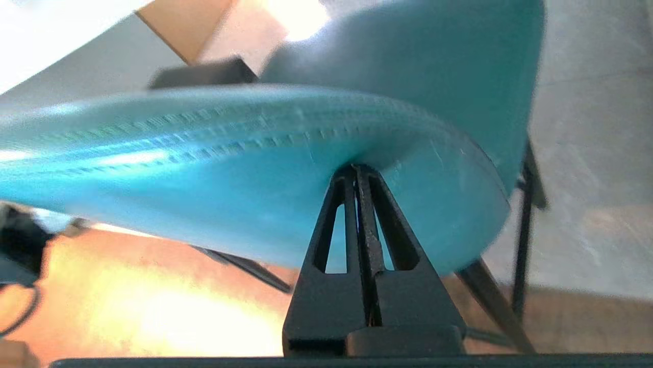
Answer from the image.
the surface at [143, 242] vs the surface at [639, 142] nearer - The surface at [639, 142]
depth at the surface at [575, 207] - 29.5 inches
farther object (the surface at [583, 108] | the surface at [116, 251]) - The surface at [116, 251]
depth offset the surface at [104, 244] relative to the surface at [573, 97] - 38.8 inches
